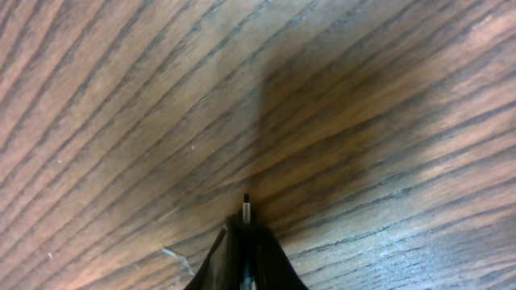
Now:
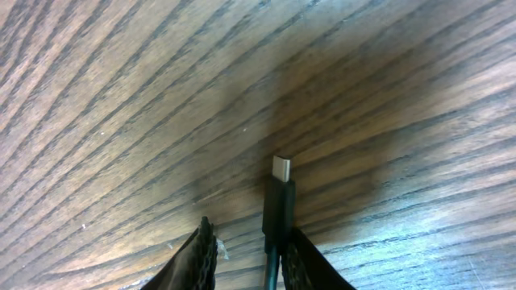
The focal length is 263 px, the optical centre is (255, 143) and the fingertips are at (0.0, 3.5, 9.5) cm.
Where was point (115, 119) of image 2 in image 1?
[71, 147]
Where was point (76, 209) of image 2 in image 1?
[40, 239]
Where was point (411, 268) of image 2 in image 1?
[365, 267]
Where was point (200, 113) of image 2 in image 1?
[149, 135]
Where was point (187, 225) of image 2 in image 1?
[151, 244]
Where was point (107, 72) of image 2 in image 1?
[59, 102]
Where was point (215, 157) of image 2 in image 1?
[169, 176]
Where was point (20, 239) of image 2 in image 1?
out of view
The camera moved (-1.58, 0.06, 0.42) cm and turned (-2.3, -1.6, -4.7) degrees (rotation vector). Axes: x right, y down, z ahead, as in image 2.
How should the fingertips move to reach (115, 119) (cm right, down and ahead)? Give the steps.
Same point in image 1: (71, 147)
Lens distortion: small
Corrected for the turn = (71, 147) rotated by (2.3, 1.6, 4.7) degrees = (82, 122)
Parallax in x = 82 - 115 = -33 px
Pixels from centre = 82 - 255 = -173 px
Depth = (focal length * move right - pixels from centre * move ahead) / parallax = (263 * (-1.58) - (-173) * 0.42) / (-33) = (-415.54 - (-72.66)) / (-33) = -342.88 / (-33) = 10.4 cm
Right of the camera = (x - centre x) * depth / focal length = (115 - 255) * 10.4 / 263 = -5.5 cm
Down from the camera = (y - centre y) * depth / focal length = (119 - 143) * 10.4 / 263 = -0.9 cm
From the fingertips = (right, down, depth) - fingertips = (-5.5, -0.9, 10.4) - (0.0, 3.5, 9.5) = (-5.5, -4.4, 0.9) cm
Between the fingers? no
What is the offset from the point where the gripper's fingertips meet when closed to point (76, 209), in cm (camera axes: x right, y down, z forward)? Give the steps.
Same point in image 1: (40, 239)
Lens distortion: small
Corrected for the turn = (40, 239) rotated by (2.3, 1.6, 4.7) degrees = (48, 208)
Parallax in x = 48 - 76 = -28 px
Pixels from centre = 48 - 255 = -207 px
Depth = (focal length * move right - pixels from centre * move ahead) / parallax = (263 * (-1.58) - (-207) * 0.42) / (-28) = (-415.54 - (-86.94)) / (-28) = -328.6 / (-28) = 11.7 cm
Right of the camera: about -8.1 cm
Down from the camera: about 3.0 cm
From the fingertips = (right, down, depth) - fingertips = (-8.1, 3.0, 11.7) - (0.0, 3.5, 9.5) = (-8.1, -0.5, 2.2) cm
Between the fingers? no
